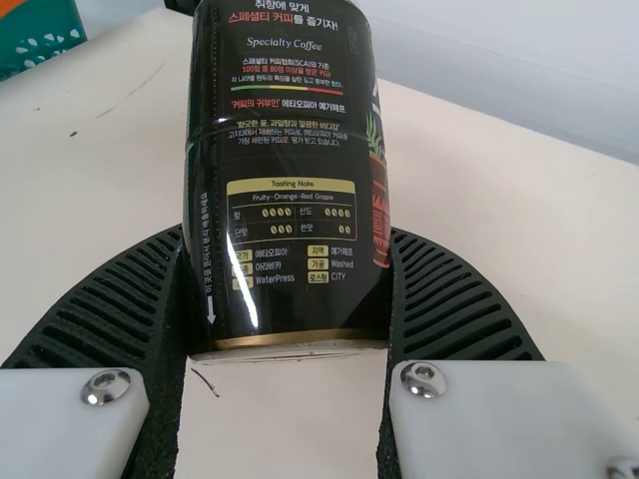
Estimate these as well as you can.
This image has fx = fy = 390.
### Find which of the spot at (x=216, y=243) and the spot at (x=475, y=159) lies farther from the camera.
Farther: the spot at (x=475, y=159)

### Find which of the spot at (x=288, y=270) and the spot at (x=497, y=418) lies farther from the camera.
Farther: the spot at (x=288, y=270)

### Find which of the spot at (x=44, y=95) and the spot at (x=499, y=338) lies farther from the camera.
Farther: the spot at (x=44, y=95)

